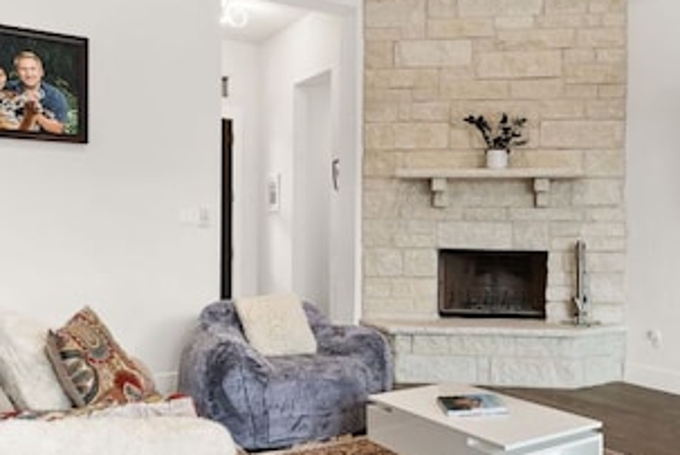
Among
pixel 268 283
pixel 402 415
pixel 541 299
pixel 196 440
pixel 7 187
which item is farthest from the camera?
pixel 268 283

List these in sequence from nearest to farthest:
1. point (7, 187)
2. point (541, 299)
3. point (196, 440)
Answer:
point (196, 440)
point (7, 187)
point (541, 299)

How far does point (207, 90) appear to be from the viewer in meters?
5.04

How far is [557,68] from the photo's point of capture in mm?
5113

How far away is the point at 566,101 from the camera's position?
509cm

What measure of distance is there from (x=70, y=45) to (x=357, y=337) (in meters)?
2.33

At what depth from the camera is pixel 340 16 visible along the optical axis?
584 centimetres

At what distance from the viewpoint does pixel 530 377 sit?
4.76m

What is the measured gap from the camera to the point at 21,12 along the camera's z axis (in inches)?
178

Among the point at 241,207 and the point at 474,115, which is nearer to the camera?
the point at 474,115

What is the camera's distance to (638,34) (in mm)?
4877

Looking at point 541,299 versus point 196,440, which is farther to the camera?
point 541,299

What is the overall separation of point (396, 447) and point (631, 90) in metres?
3.31

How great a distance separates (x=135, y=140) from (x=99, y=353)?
2043 millimetres

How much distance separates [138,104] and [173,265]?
101cm

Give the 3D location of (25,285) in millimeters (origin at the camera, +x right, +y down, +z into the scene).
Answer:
(-1697, 340, 4487)

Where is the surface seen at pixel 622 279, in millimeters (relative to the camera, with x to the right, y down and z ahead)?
(2019, 365, 4930)

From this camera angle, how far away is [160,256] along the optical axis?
15.9 ft

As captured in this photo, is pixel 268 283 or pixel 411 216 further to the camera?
pixel 268 283

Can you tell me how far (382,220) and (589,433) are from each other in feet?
10.1

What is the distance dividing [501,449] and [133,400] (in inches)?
57.0

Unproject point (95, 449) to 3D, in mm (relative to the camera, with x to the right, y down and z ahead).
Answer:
(-409, 387, 1348)

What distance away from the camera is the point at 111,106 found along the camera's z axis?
4.75 meters
